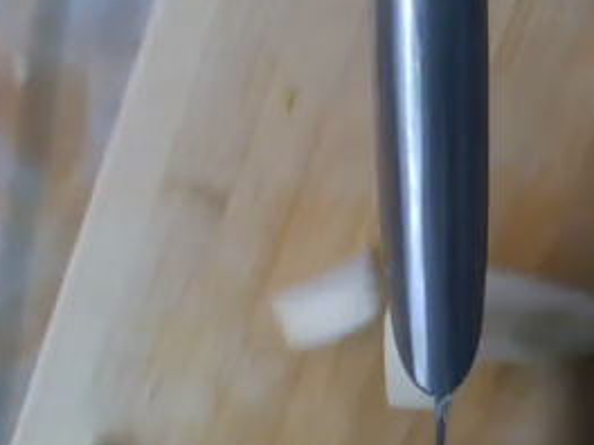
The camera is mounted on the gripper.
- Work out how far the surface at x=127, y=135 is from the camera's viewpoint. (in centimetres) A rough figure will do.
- 31 cm
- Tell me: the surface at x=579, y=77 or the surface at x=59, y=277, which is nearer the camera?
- The surface at x=579, y=77
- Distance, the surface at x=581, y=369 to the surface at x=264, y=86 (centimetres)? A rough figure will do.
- 13 cm
